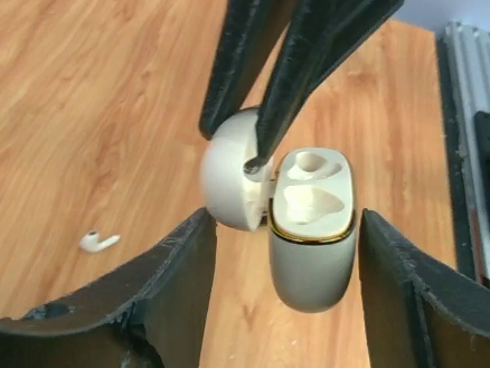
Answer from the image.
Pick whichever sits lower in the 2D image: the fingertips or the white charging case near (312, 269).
The white charging case near (312, 269)
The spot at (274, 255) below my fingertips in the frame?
Yes
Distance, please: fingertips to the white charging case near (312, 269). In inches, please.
About 1.4 in
